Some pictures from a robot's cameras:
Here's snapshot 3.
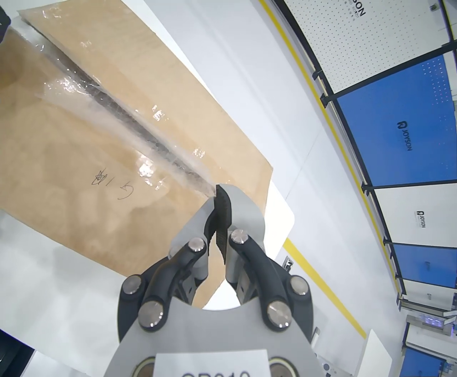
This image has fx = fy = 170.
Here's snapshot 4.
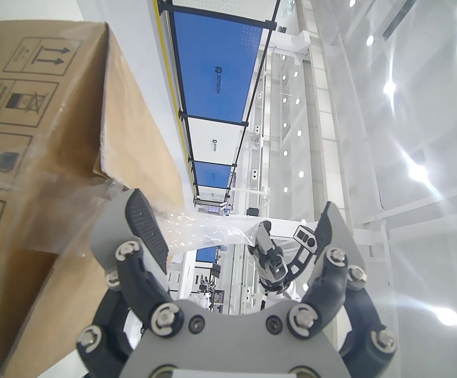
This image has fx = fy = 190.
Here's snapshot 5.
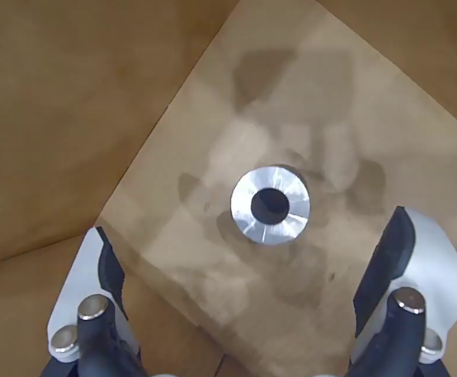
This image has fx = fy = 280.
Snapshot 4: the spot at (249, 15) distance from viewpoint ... 180 cm
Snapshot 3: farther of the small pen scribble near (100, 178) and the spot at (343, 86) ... the spot at (343, 86)
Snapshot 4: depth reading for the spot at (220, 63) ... 230 cm
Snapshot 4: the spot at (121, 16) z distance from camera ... 125 cm
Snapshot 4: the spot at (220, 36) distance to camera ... 203 cm
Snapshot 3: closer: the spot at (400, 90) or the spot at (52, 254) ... the spot at (52, 254)
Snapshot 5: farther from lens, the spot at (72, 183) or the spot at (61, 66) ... the spot at (72, 183)
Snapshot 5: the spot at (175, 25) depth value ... 15 cm
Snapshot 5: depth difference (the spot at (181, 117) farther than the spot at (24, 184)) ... 5 cm
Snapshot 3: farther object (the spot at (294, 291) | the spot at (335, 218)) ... the spot at (335, 218)
